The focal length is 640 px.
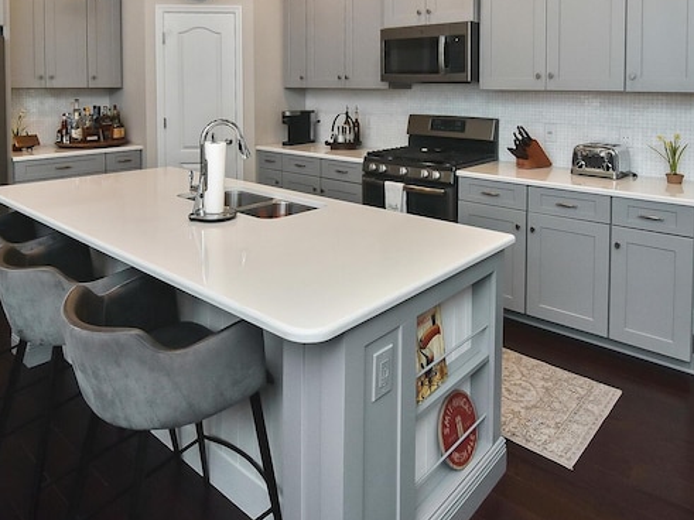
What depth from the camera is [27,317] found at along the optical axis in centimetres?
213

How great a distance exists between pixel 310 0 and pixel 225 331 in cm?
430

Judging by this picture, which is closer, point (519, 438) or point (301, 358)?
point (301, 358)

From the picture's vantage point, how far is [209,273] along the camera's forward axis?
5.98 feet

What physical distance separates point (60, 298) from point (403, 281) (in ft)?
3.74

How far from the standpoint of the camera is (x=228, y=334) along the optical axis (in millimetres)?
1684

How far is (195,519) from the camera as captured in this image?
2176 mm

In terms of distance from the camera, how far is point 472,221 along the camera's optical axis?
13.0 feet

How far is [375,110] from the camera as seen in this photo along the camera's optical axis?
5.27 m

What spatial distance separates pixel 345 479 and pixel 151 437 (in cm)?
142

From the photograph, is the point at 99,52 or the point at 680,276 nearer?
the point at 680,276

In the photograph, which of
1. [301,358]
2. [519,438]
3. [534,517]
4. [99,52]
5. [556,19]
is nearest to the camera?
[301,358]

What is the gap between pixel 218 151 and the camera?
251 centimetres

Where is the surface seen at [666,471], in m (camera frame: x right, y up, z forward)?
(1.22, -0.80, 2.43)

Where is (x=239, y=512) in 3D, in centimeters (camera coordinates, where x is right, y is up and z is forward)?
(-37, -87, 221)

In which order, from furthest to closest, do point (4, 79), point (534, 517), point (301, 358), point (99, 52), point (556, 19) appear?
point (99, 52)
point (4, 79)
point (556, 19)
point (534, 517)
point (301, 358)

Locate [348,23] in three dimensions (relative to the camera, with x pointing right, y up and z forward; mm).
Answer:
(11, 1877, 4994)

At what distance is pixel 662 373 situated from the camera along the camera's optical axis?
3.25 m

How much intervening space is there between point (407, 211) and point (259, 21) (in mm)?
2344

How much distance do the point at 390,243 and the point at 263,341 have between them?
0.58m

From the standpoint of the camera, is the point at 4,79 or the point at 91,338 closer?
the point at 91,338

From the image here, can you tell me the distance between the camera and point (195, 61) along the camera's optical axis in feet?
17.5

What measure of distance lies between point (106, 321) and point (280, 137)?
391 centimetres
